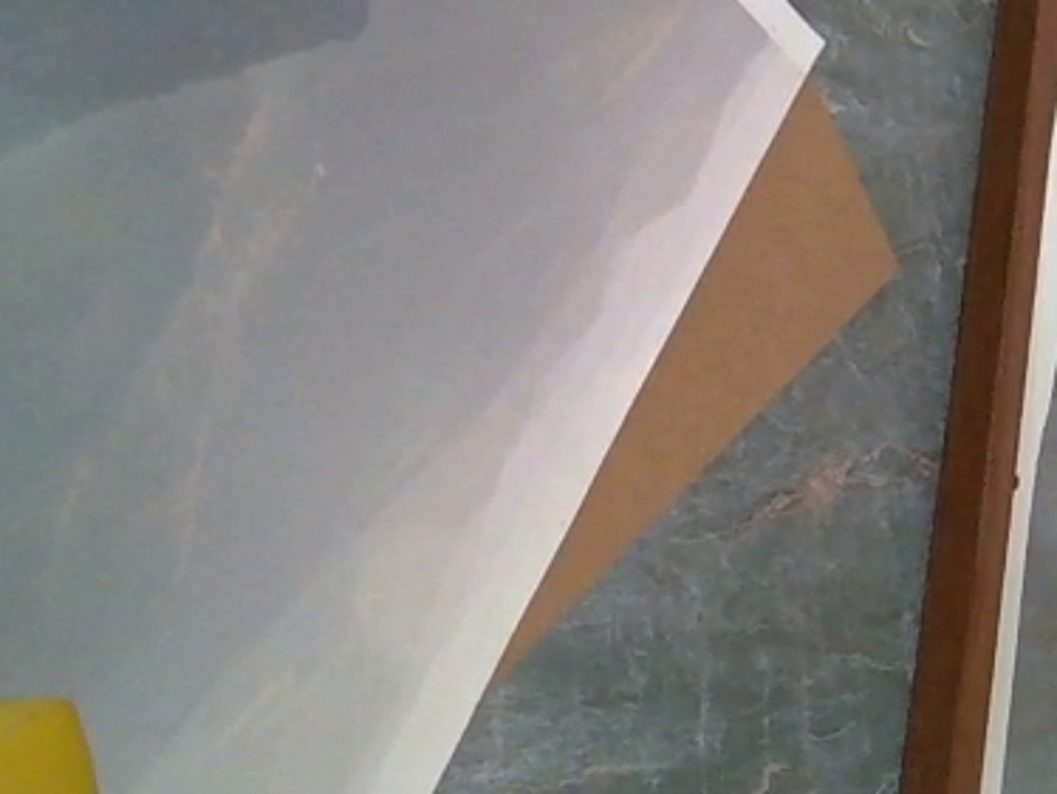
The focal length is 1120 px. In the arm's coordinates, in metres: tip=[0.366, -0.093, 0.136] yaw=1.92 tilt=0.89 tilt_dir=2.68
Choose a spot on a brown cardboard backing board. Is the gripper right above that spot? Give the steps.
Brown cardboard backing board: pixel (798, 261)
Spot straight below the gripper: (159, 618)
Offset right in the picture: about 0.158 m
Offset up in the picture: about 0.079 m
Picture right, in the arm's axes = (cos(yaw), sin(yaw)) = (cos(1.92), sin(1.92)) = (-0.342, 0.940)
Picture up, in the arm's axes = (-sin(yaw), cos(yaw)) = (-0.940, -0.342)
Move = offset right * picture right + offset up * picture up = 0.158 * (-0.342, 0.940) + 0.079 * (-0.940, -0.342) = (-0.128, 0.122) m
New position = tip + move = (0.366, -0.093) + (-0.128, 0.122) = (0.238, 0.029) m
Length of the move = sqrt((-0.128)^2 + 0.122^2) = 0.177 m
Lined up (within 0.02 m)? 0.177 >= 0.02, so no
